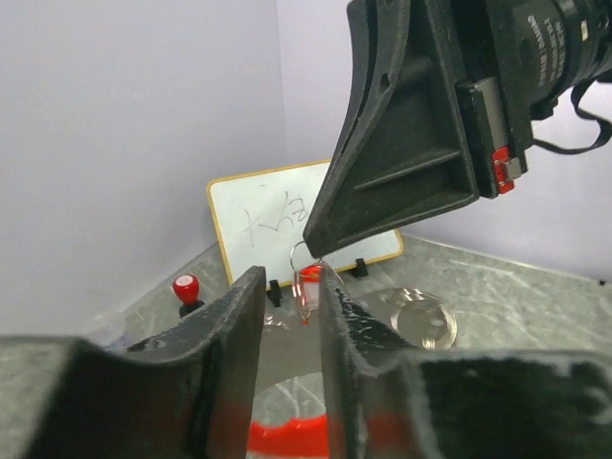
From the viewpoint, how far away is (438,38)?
0.493ft

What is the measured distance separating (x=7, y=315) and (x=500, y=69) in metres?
0.582

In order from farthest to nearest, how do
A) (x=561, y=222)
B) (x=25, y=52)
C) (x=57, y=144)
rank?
1. (x=561, y=222)
2. (x=57, y=144)
3. (x=25, y=52)

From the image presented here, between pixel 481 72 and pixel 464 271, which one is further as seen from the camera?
pixel 464 271

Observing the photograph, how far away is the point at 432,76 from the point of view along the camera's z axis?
160mm

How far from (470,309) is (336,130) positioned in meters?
0.430

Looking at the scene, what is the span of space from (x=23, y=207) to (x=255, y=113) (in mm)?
443

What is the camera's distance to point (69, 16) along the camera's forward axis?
454 mm

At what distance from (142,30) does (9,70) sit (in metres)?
0.183

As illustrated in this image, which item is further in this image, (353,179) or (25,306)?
(25,306)

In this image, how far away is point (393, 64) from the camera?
0.154 m

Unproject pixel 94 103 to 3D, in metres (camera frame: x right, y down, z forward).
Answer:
(-0.278, -0.166, 0.506)

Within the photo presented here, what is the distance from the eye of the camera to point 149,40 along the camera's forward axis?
54.8cm

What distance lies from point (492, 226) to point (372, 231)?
0.615 metres

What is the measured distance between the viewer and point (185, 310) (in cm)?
9.9

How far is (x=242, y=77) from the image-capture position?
718mm

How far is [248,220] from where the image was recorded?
64.1 cm

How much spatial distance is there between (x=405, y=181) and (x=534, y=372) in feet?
0.502

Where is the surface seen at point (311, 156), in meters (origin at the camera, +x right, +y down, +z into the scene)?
(0.013, -0.160, 0.857)

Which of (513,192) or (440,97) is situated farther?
(513,192)

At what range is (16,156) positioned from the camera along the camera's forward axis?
445 mm

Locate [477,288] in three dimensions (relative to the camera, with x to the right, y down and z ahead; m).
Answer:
(0.272, 0.093, 0.611)

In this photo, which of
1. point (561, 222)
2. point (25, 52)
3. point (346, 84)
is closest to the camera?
point (25, 52)
